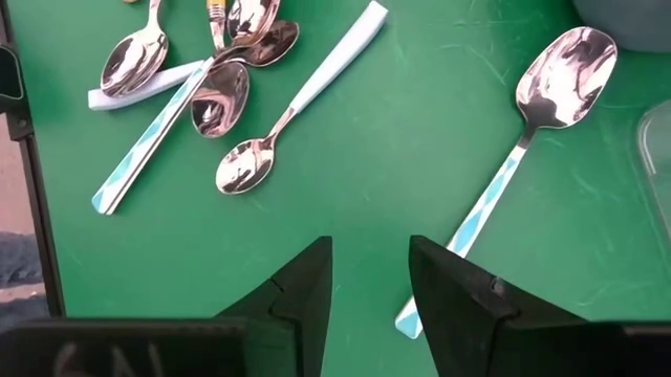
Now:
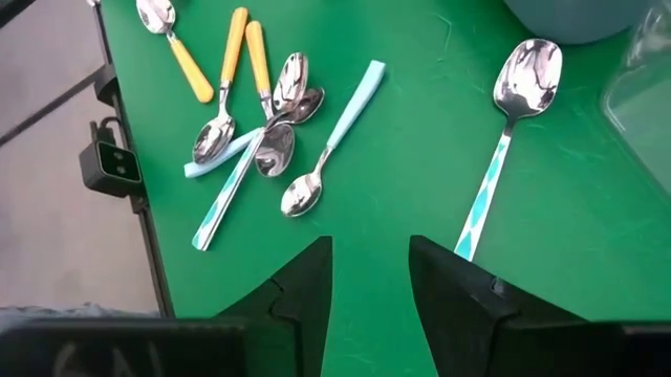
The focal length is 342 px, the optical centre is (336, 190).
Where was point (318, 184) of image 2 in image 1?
[268, 157]
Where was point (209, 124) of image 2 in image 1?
[131, 36]
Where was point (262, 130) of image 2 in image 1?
[206, 65]
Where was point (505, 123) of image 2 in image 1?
[522, 130]
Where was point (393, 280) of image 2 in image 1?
[345, 295]
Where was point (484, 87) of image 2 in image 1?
[506, 77]
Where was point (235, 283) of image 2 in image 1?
[145, 262]
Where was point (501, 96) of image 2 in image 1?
[526, 97]
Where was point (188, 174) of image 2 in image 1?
[92, 105]
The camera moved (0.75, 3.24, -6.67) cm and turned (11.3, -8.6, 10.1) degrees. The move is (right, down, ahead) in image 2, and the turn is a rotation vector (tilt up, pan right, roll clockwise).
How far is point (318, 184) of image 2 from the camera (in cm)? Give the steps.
Same point in image 1: (268, 157)
Lens distortion: small
Corrected for the turn = (268, 157) rotated by (-11.3, 8.6, -10.1) degrees = (321, 232)
Shift in y = 232 - 184 = 48 px
Pixels from centre = 232 - 190 = 42 px
Depth = (focal length · move down - pixels from centre · move ahead) / shift = (342 · 3.24 - 42 · (-6.67)) / 48 = (1108.08 - (-280.14)) / 48 = 1388.22 / 48 = 28.9 cm
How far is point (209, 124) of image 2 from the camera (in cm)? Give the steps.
Same point in image 1: (131, 36)
Lens distortion: small
Corrected for the turn = (131, 36) rotated by (-11.3, 8.6, -10.1) degrees = (189, 148)
Shift in y = 148 - 124 = 24 px
Pixels from centre = 148 - 190 = -42 px
Depth = (focal length · move down - pixels from centre · move ahead) / shift = (342 · 3.24 - (-42) · (-6.67)) / 24 = (1108.08 - 280.14) / 24 = 827.94 / 24 = 34.5 cm
